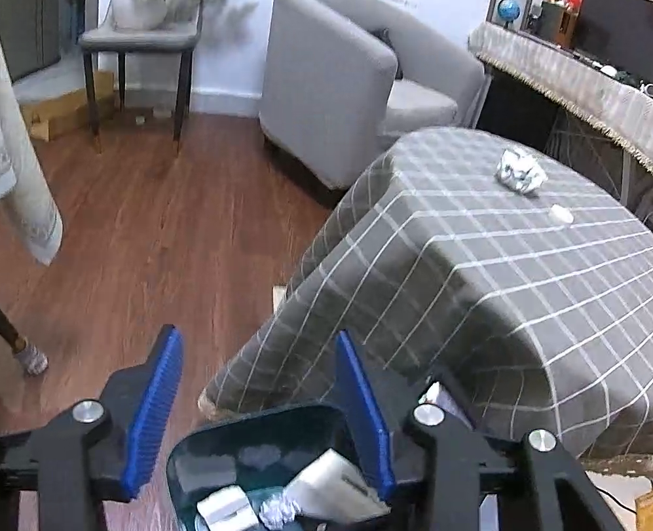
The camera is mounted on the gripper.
(1) What's the spatial distance between pixel (386, 292) and pixel (128, 337)?
[a] 614mm [b] 418mm [c] 903mm [d] 284mm
Solution: a
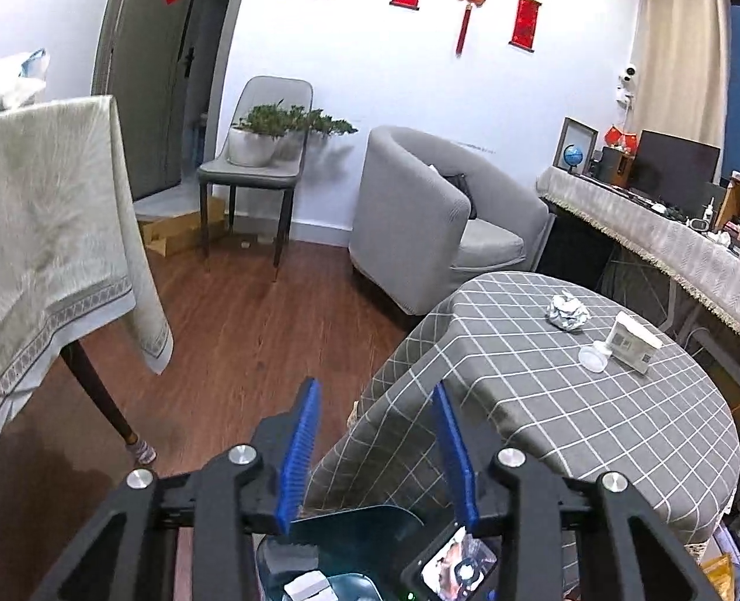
(2) What's the spatial distance between pixel (535, 209) and pixel (505, 65)?
[a] 364mm [b] 795mm [c] 1738mm
Solution: b
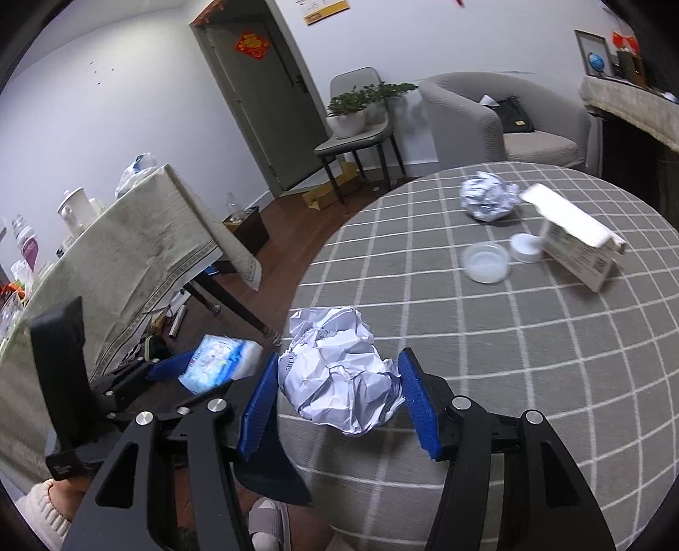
(3) What's the spatial distance between pixel (365, 143) and pixel (276, 164)?
[a] 2252mm [b] 1383mm
Solution: b
